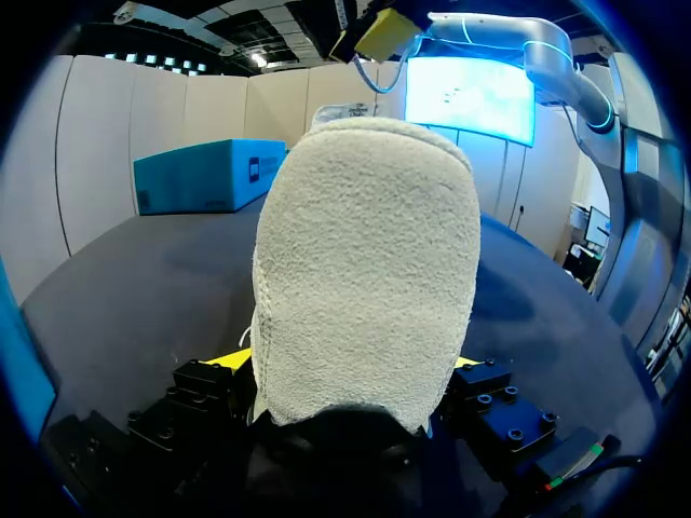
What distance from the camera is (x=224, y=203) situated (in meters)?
0.383

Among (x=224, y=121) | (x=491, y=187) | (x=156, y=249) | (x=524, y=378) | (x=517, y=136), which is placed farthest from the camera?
(x=224, y=121)

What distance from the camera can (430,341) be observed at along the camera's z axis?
5.3cm

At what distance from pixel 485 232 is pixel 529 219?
89.08 inches

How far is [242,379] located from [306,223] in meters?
0.067

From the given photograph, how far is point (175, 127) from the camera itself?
155.6 cm

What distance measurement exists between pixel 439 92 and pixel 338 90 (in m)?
1.030

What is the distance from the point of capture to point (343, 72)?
1695mm

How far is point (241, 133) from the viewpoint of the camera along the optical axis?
217.2 centimetres

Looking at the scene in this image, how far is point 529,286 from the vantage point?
0.228m

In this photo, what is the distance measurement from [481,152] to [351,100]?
1310mm

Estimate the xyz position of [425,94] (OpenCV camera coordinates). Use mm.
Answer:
(660, -1363, 1369)

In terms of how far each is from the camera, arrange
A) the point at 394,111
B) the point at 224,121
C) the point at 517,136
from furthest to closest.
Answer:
the point at 224,121
the point at 394,111
the point at 517,136

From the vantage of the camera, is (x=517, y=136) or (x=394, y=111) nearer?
(x=517, y=136)

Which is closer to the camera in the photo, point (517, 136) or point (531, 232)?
point (517, 136)

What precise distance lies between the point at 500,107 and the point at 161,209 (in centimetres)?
189.9

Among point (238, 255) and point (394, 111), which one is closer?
point (238, 255)

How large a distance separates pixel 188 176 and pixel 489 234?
0.621 meters

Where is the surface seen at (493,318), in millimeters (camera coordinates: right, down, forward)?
(139, 50, 174)

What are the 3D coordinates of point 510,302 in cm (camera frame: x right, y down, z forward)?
(18.0, 4.2, 19.7)

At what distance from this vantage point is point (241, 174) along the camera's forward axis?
15.38 inches

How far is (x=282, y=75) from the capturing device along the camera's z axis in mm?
1807

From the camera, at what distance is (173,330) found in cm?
13.3
